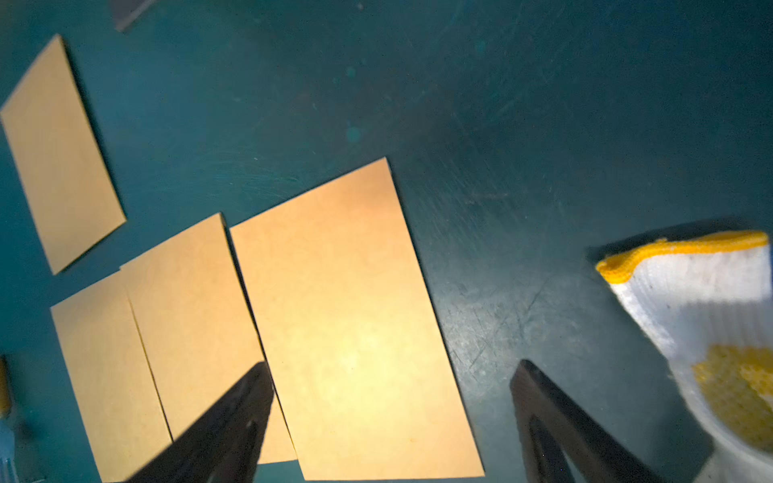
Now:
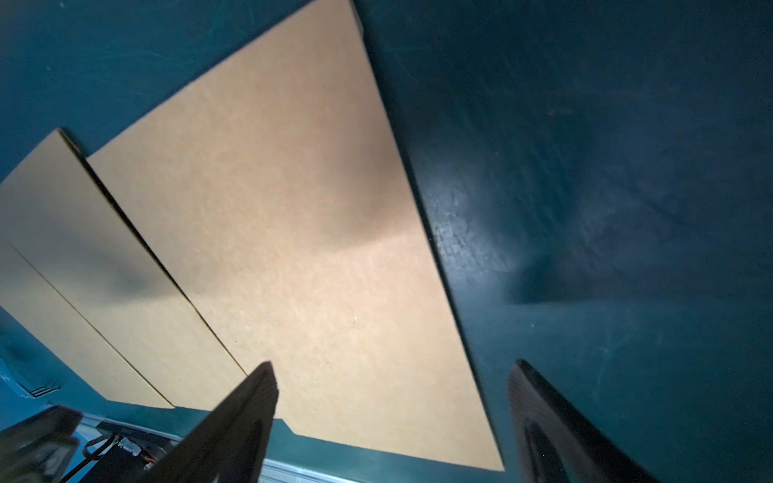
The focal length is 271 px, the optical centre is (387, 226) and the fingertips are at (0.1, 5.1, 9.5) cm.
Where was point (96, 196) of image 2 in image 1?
[223, 252]
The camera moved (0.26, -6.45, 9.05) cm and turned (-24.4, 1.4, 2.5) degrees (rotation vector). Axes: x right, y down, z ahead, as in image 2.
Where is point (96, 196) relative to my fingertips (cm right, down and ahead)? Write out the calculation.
Same point in image 1: (223, 252)
Lens distortion: small
Corrected for the turn = (223, 252) rotated by (24.4, -1.4, -2.5) degrees = (205, 141)
Disparity in x = 205 - 96 = 109 px
Pixels from centre = 205 - 387 = -182 px
Depth = (focal length * move right - pixels from centre * move ahead) / disparity = (271 * 0.26 - (-182) * 9.05) / 109 = (70.46 - (-1647.1)) / 109 = 1717.56 / 109 = 15.8 cm
Right of the camera ~ -17.0 cm
Down from the camera ~ -1.6 cm
Offset = (right, down, depth) - fingertips = (-17.0, -1.6, 15.8) - (0.1, 5.1, 9.5) = (-17.1, -6.7, 6.3) cm
If I closed now, would that point be between the fingertips? no
